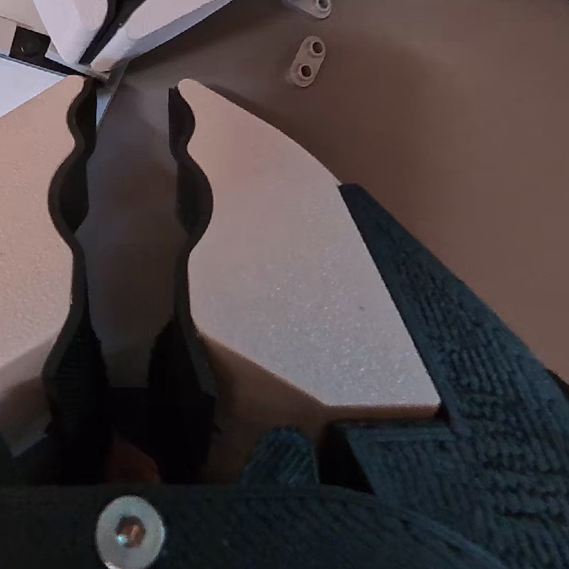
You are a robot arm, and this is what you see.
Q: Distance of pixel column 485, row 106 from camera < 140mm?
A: nope
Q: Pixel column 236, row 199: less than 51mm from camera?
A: nope
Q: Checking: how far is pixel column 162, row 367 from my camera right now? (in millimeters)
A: 149mm
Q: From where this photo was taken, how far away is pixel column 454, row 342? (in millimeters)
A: 80mm
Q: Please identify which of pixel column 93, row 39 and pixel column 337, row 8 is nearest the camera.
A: pixel column 93, row 39
